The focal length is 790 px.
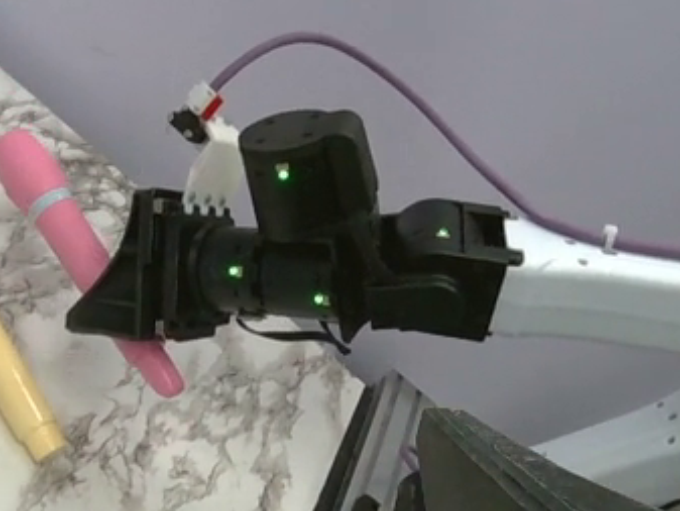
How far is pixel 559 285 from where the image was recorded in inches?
18.16

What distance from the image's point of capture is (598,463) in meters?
0.554

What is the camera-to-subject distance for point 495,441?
0.123 metres

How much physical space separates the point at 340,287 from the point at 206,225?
0.345 feet

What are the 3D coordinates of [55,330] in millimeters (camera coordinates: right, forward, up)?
(-240, 642, -62)

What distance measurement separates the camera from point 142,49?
83.7cm

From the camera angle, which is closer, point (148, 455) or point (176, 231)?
point (176, 231)

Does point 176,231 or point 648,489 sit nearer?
point 176,231

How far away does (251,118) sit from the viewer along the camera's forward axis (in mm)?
841

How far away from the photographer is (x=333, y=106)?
2.683 ft

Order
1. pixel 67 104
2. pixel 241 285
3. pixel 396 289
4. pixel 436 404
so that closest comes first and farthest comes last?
pixel 396 289, pixel 241 285, pixel 67 104, pixel 436 404

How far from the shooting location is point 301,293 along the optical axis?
48.1 centimetres

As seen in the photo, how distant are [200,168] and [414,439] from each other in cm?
47.0

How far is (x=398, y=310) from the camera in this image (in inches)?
18.26

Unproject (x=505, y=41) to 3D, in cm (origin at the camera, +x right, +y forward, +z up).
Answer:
(14.5, 75.7, 19.0)

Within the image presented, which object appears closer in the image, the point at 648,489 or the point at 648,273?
the point at 648,273

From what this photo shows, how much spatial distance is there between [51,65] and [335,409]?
492mm

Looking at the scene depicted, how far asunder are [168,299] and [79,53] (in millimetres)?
464

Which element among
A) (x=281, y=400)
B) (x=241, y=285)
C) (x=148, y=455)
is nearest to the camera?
(x=241, y=285)

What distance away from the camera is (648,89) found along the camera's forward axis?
2.449ft

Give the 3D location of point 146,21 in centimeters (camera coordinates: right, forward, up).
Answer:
(-20.2, 82.3, 24.2)

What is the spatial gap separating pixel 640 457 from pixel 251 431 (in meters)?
0.334

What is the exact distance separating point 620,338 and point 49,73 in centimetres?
67.3
